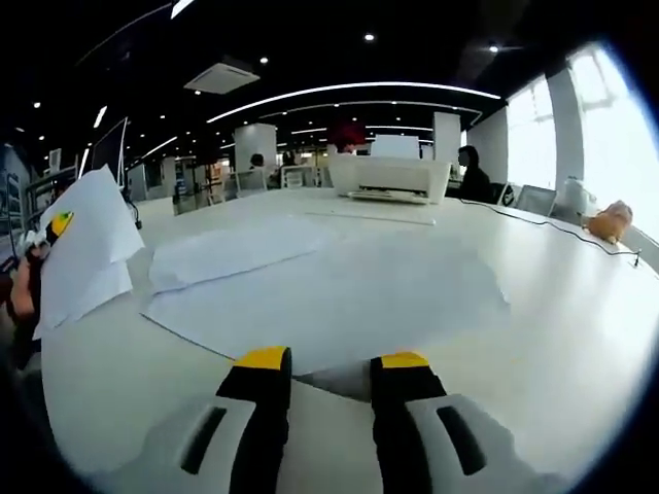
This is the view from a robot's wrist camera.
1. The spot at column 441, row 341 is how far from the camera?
4.7 in
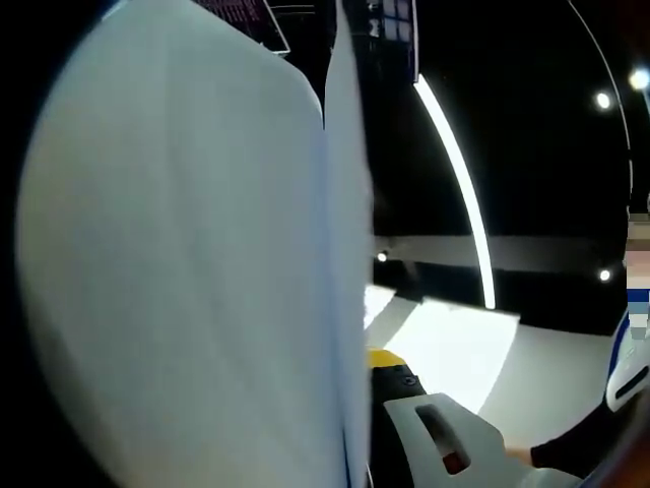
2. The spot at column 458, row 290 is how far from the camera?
119.6 in
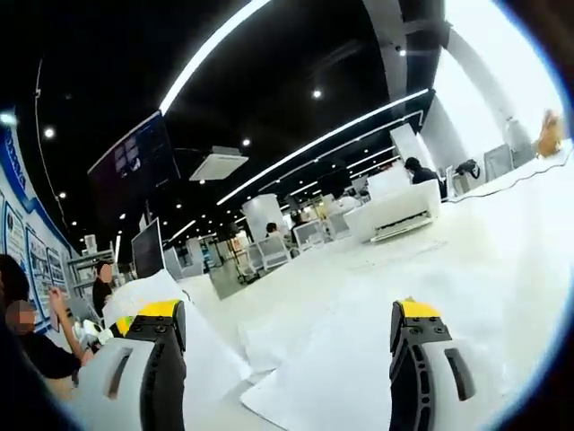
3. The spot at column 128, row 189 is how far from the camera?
24.1 in
